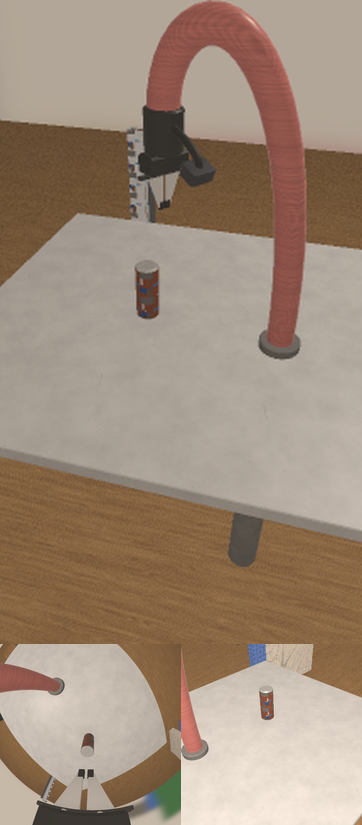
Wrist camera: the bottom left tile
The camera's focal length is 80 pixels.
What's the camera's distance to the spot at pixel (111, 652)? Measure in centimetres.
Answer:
~24.5 cm
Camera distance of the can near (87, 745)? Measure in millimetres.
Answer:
~302 mm
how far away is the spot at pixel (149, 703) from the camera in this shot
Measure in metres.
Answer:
~0.338 m
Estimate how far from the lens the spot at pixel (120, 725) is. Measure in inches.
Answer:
~15.6 in
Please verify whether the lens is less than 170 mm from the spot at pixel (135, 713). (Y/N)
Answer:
N
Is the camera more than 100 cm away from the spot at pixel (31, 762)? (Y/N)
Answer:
Y
